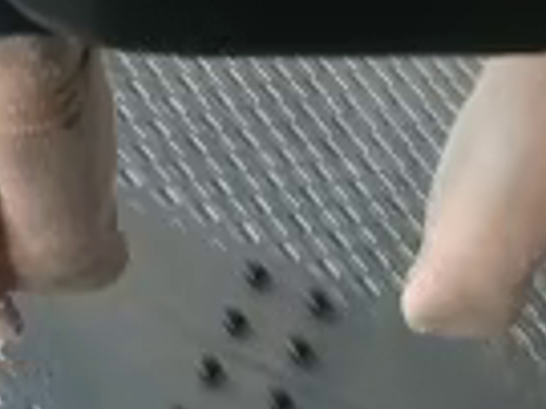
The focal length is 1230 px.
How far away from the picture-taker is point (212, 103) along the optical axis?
2.043 ft

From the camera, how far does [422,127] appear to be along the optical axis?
656mm

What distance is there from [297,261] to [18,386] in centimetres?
14.8

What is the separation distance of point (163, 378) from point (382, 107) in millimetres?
229

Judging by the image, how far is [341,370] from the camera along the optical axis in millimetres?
521

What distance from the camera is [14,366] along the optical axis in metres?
0.477

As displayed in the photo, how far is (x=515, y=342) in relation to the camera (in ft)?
1.846

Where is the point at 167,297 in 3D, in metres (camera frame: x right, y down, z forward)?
(-0.045, 0.040, 0.523)

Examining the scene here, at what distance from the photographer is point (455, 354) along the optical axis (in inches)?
21.52

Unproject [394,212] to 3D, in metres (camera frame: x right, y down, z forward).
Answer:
(0.059, 0.004, 0.601)

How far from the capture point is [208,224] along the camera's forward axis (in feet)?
1.837

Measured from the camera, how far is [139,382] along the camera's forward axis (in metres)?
0.488

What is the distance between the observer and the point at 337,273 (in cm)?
56.2

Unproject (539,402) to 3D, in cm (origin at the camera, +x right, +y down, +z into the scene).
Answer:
(11.5, 8.5, 54.0)
